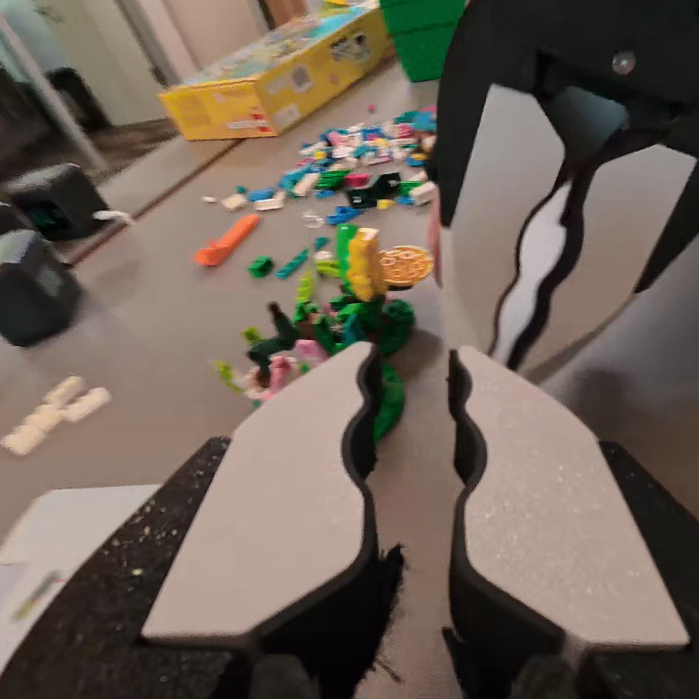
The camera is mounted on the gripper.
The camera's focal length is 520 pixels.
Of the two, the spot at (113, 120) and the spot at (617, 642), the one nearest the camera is the spot at (617, 642).
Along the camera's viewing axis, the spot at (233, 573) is 7.0 cm out.
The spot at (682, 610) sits 5.9 cm from the camera.
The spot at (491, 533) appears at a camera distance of 7.2 cm.
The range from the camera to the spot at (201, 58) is 468.6 cm.
